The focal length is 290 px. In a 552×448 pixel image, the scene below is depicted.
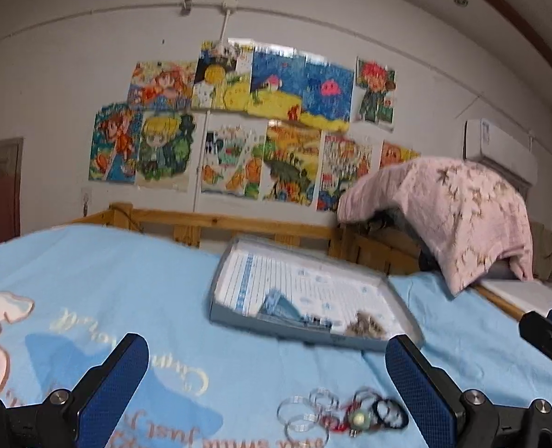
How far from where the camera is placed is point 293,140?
1276 mm

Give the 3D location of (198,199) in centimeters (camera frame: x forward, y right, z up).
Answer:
(124.0, -34.4, 11.5)

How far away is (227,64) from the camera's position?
45.67 inches

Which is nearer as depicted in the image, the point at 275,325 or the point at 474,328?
the point at 275,325

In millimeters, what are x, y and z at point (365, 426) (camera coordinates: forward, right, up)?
(225, 94, -202)

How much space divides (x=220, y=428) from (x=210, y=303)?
183mm

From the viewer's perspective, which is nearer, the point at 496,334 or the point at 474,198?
the point at 496,334

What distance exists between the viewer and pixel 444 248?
62.3 centimetres

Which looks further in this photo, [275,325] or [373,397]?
[275,325]

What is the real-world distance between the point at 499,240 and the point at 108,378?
2.856 feet

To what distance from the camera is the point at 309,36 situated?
1202 mm

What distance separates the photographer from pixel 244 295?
0.442 metres

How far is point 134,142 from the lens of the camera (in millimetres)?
1142

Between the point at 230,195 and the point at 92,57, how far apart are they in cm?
103.4

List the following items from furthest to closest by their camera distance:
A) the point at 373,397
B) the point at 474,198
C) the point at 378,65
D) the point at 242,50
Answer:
the point at 378,65 > the point at 242,50 > the point at 474,198 > the point at 373,397

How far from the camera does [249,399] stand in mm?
260

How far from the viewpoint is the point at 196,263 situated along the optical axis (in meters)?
0.468

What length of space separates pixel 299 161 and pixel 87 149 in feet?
3.299

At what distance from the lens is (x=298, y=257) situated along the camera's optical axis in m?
0.603

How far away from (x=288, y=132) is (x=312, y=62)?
399 mm

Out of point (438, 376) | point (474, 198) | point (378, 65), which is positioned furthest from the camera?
point (378, 65)

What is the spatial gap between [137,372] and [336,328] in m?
0.384

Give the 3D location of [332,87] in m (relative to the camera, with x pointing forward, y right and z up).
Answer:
(1.266, 0.277, 0.674)
